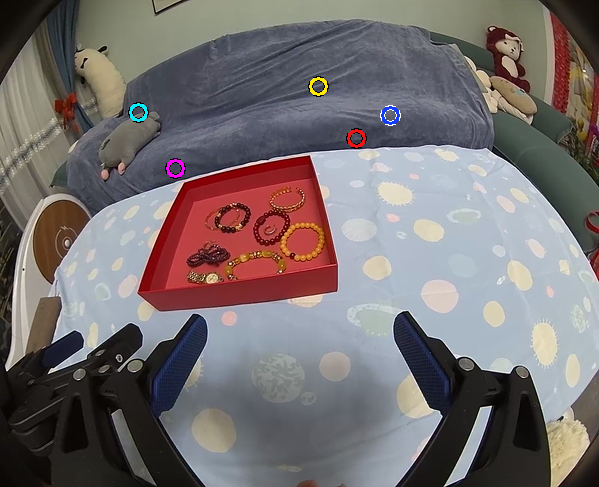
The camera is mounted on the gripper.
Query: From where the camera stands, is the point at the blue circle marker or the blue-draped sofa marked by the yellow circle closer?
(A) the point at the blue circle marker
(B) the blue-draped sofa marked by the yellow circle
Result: A
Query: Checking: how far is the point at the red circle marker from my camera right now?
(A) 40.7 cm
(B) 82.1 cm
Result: B
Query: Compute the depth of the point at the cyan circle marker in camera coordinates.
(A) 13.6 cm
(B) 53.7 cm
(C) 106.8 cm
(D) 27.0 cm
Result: C
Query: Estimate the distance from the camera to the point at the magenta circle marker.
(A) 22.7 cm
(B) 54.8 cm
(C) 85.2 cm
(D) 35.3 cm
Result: C
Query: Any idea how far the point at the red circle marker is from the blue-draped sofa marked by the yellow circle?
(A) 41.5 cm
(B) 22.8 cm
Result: A
